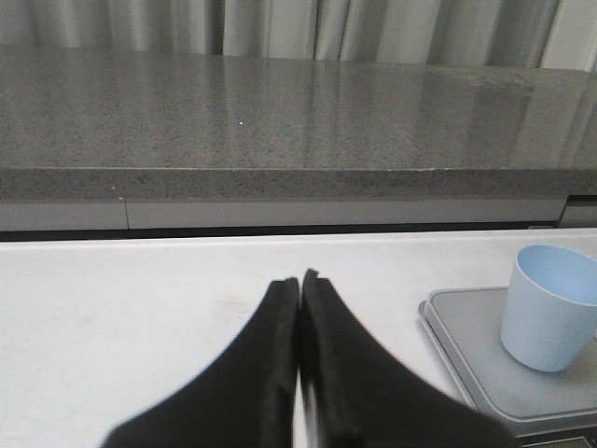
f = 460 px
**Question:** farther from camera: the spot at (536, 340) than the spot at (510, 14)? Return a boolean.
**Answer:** false

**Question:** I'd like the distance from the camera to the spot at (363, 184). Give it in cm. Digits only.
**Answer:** 56.6

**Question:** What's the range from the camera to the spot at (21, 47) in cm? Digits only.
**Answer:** 100.6

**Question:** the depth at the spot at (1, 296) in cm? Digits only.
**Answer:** 46.0

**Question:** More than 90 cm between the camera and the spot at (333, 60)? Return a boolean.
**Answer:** true

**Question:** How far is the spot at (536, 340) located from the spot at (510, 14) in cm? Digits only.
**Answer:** 103.7

